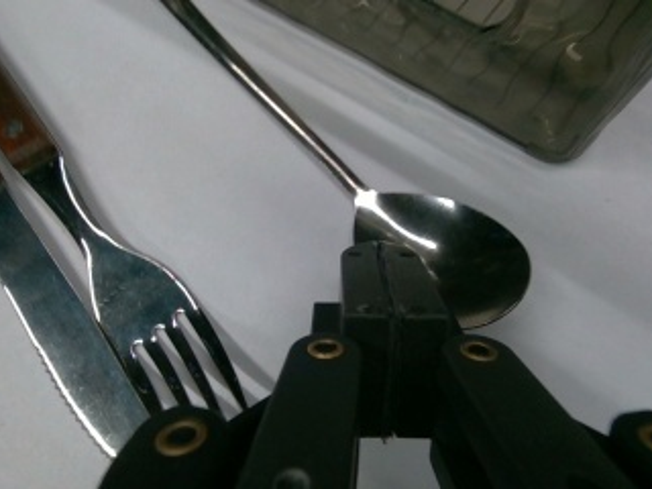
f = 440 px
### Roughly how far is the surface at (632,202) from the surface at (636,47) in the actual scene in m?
0.050 metres

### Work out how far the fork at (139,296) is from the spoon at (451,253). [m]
0.081 metres

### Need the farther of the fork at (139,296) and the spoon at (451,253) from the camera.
the fork

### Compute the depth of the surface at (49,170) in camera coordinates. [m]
0.133 metres

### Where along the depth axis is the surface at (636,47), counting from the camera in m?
0.094 metres

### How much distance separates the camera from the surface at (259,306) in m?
0.117 metres

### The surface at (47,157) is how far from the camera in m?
0.134 metres

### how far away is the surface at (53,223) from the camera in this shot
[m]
0.130 metres

